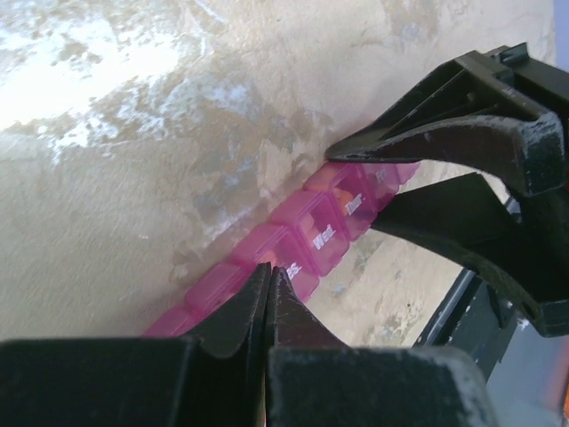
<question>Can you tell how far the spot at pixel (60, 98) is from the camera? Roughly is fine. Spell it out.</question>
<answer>twelve centimetres</answer>
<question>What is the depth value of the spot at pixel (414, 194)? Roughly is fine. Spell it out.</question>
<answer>twenty-one centimetres</answer>
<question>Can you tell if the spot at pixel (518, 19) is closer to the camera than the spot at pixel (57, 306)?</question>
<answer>no</answer>
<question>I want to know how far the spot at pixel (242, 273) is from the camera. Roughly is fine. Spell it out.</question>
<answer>fifteen centimetres</answer>
